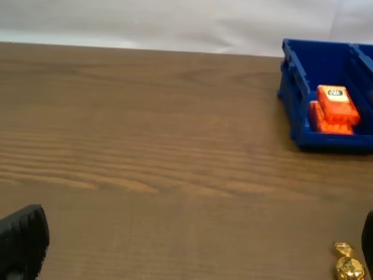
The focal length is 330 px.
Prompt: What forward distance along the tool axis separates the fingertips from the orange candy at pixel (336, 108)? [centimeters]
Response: Still 28.1 centimeters.

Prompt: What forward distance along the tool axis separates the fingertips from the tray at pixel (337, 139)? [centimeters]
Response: Still 24.7 centimeters.

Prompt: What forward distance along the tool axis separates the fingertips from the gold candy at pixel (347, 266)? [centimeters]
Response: Still 10.6 centimeters.

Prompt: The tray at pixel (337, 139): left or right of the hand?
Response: That's right.

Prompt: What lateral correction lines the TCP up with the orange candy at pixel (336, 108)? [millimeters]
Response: My estimate is 155 millimeters to the right.

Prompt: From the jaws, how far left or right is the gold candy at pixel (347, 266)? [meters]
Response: 0.114 meters to the right.

